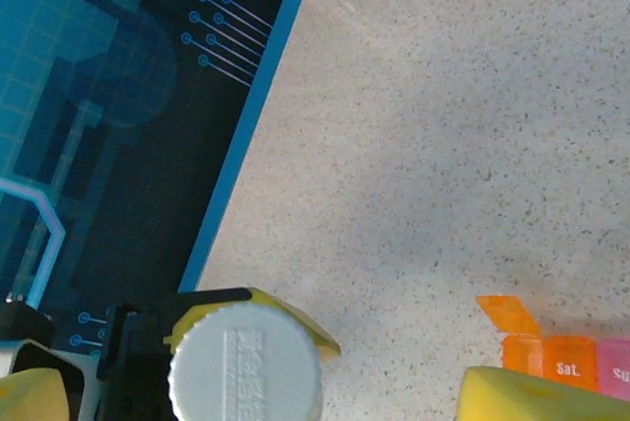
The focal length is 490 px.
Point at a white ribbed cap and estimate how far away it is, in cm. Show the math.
Location: (245, 377)
Edges: (170, 388), (321, 388)
Span in the image = 321 - 170 = 151 px
True span ≈ 4.0 cm
Distance from the camera = focal length × true span / span in the image = 490 × 4.0 / 151 = 13.0 cm
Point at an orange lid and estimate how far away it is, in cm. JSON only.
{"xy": [505, 311], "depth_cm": 31.4}
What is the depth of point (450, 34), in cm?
49.2
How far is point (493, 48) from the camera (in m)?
0.45
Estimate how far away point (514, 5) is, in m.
0.44
